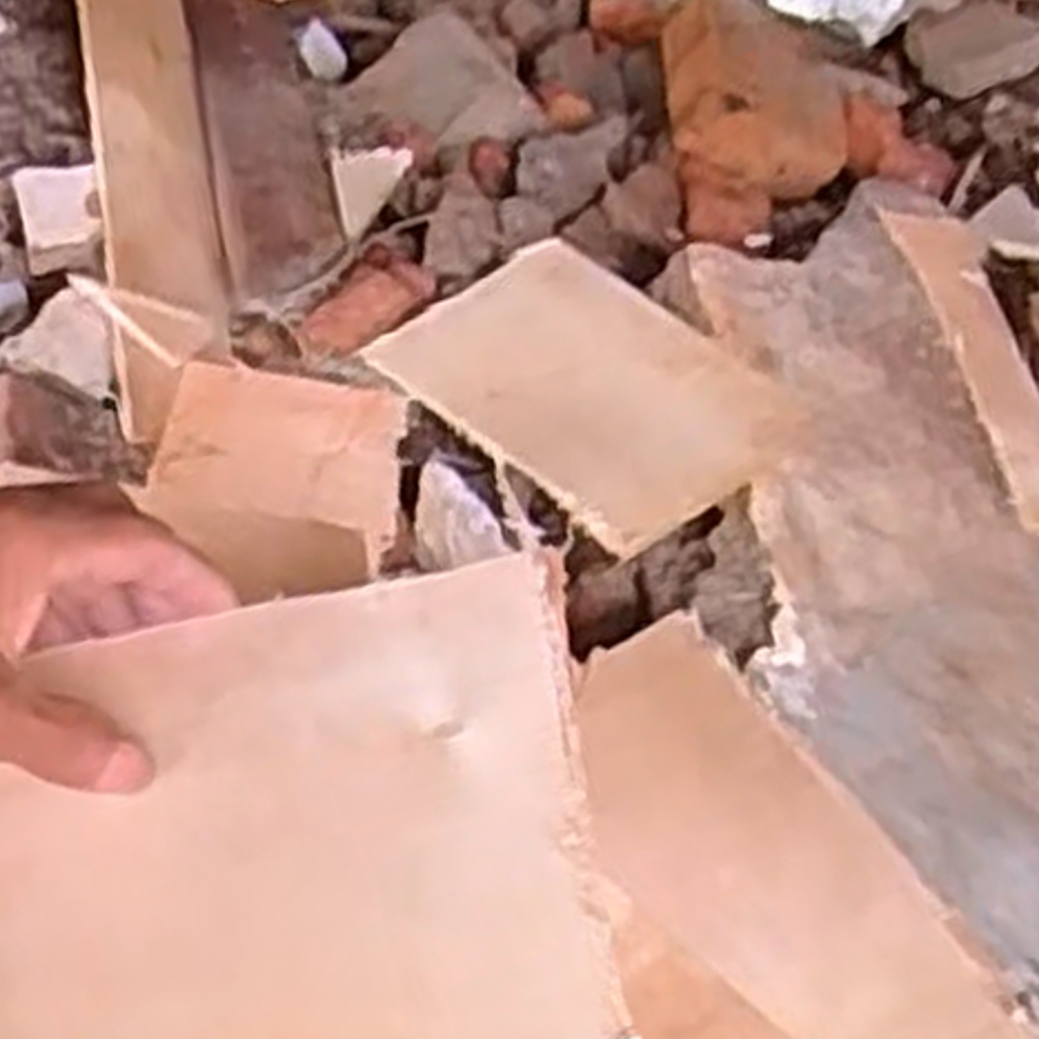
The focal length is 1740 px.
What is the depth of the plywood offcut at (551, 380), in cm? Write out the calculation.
Edge pixels: (454, 294), (724, 503)
Actual size: about 14.6 cm
Size in the image = sqrt((724 - 454)^2 + (503 - 294)^2) = 341 px
Distance = focal length * actual size / size in the image = 1740 * 14.6 / 341 = 74.5 cm
